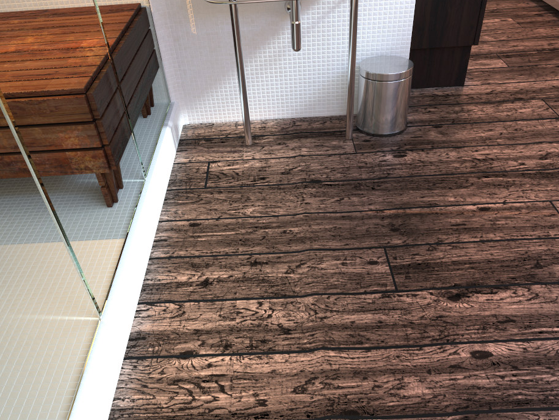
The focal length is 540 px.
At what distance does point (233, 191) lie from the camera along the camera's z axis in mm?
2036

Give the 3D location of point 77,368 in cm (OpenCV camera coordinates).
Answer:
(-45, 35, 117)

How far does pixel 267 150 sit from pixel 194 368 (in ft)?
3.75

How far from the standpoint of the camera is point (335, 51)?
235 centimetres

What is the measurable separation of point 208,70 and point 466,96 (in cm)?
123

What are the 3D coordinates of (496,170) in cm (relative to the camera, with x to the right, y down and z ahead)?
(82, -15, 207)

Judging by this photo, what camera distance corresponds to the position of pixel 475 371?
4.33 feet

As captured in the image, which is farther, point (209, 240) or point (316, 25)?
point (316, 25)

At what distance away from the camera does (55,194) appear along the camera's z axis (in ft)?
3.69

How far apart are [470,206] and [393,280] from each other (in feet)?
1.59

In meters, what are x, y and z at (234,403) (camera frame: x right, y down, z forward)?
(-0.11, 0.47, 1.28)

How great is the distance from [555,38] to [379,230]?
220cm

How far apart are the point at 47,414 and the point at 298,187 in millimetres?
1244

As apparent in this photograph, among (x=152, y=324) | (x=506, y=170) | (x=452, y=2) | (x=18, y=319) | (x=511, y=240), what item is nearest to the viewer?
(x=18, y=319)

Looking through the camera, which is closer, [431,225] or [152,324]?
[152,324]

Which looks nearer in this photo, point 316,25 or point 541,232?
point 541,232

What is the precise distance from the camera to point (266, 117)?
253cm

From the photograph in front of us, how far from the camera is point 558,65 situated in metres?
2.89

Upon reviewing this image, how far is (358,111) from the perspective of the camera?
2.35 m

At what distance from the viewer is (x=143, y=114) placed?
1.92 meters

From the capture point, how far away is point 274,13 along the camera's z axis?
2.25m

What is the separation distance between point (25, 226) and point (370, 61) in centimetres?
168

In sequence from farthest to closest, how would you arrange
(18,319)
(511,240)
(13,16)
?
(511,240) > (13,16) > (18,319)
